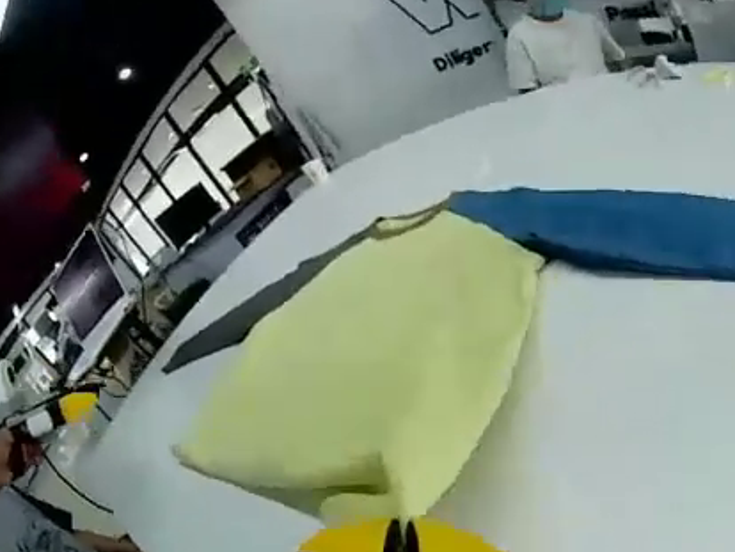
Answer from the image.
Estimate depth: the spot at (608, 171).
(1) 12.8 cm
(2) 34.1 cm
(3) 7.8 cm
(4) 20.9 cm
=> (2) 34.1 cm
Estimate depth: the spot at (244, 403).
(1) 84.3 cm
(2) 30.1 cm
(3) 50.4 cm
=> (2) 30.1 cm
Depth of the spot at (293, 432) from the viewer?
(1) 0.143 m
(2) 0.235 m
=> (2) 0.235 m
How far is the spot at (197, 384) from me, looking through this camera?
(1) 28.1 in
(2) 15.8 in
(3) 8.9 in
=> (2) 15.8 in
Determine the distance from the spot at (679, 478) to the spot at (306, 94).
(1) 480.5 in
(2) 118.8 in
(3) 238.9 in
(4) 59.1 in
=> (2) 118.8 in
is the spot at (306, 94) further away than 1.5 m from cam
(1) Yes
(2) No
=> (1) Yes
